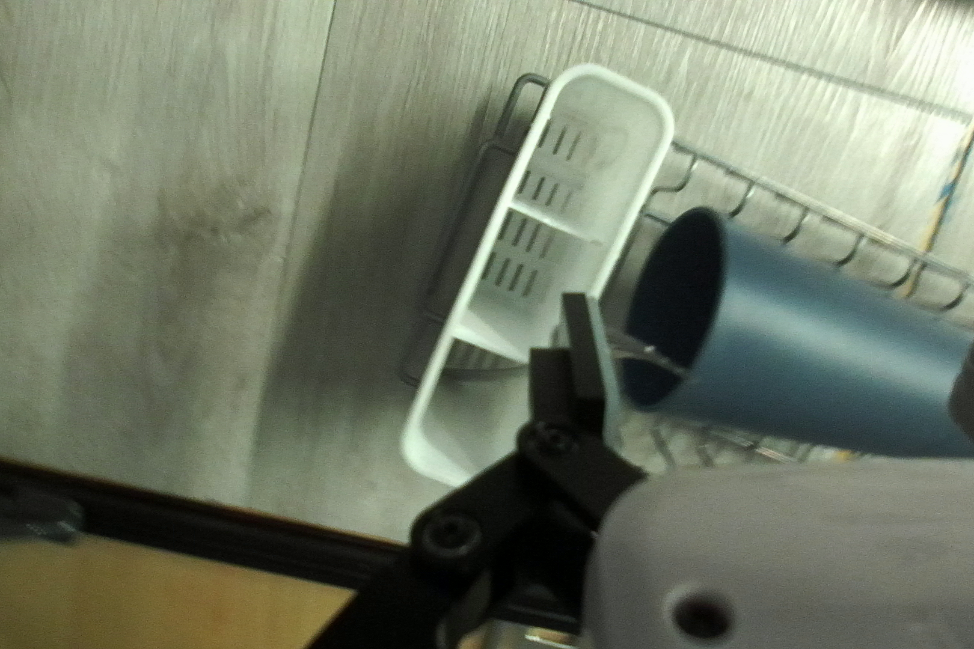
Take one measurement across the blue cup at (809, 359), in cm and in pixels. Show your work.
Physical size ≈ 7.6 cm
Edge pixels: (794, 439), (828, 266)
Size in the image = sqrt((828 - 794)^2 + (439 - 266)^2) = 176 px
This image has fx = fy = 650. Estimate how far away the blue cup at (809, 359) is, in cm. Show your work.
Depth = focal length * physical size / size in the image = 650 * 7.6 / 176 = 28.1 cm
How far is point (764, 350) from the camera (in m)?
0.251
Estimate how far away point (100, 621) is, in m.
0.377
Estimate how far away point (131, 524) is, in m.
0.359
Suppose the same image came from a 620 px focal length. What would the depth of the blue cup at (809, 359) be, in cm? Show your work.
Depth = focal length * physical size / size in the image = 620 * 7.6 / 176 = 26.8 cm
